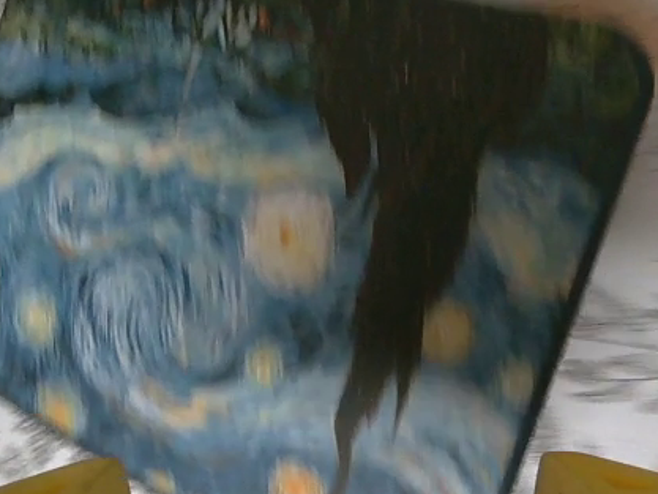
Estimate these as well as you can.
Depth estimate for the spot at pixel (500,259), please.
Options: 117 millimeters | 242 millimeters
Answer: 117 millimeters
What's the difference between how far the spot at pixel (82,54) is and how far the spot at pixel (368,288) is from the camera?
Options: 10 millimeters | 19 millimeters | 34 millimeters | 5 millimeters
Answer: 34 millimeters
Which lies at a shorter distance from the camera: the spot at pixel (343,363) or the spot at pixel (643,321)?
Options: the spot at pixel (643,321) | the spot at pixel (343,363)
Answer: the spot at pixel (343,363)
